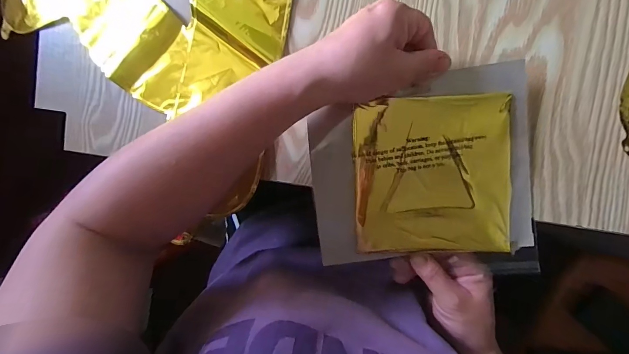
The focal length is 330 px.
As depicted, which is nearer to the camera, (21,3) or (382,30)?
(382,30)

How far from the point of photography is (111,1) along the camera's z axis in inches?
14.32

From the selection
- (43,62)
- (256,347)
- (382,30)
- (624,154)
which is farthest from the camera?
(43,62)

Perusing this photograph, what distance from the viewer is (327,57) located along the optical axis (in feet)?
0.757

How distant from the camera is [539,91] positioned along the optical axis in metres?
0.297

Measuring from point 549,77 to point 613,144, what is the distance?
0.257 ft

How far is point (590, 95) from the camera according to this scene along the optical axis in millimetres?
291

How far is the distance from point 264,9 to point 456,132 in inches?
8.55

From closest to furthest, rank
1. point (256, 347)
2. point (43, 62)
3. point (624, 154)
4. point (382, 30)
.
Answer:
point (256, 347)
point (382, 30)
point (624, 154)
point (43, 62)

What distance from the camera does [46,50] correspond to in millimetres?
374

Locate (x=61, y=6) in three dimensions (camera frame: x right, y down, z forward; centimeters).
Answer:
(-27.8, -18.7, 36.6)

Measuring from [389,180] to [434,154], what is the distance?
44mm

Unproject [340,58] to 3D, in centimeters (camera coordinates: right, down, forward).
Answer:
(1.8, -8.1, 22.8)

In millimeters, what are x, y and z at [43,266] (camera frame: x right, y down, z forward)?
(-180, 60, 221)

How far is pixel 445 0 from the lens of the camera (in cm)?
30.6

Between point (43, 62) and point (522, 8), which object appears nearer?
point (522, 8)

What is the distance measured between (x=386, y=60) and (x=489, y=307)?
242 mm

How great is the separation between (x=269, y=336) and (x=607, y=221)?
0.995 ft

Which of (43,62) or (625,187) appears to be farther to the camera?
(43,62)

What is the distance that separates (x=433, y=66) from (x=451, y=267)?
189 mm

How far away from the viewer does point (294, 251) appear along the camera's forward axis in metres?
0.396

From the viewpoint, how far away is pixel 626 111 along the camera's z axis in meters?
0.285

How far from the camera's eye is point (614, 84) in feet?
0.945
